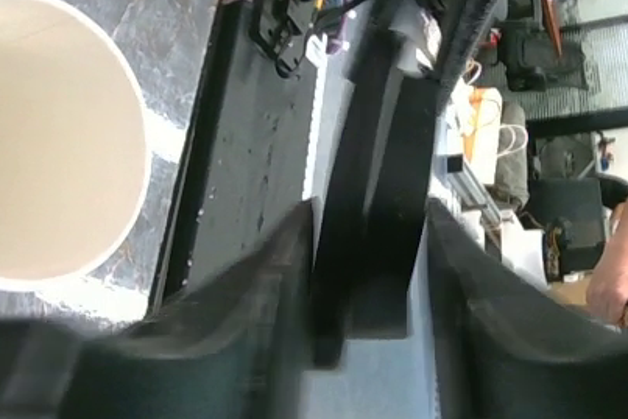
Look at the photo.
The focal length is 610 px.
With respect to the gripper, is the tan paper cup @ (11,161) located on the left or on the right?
left
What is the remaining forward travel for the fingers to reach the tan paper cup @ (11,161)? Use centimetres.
approximately 5.8 centimetres
